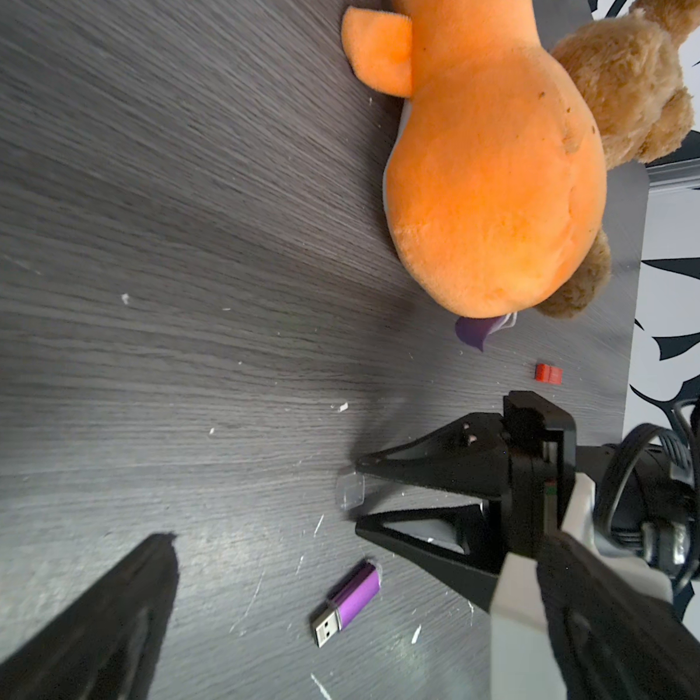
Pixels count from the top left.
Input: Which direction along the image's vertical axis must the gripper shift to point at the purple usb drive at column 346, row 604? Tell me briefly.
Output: Down.
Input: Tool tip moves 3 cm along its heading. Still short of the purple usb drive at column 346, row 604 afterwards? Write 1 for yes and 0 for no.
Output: 1
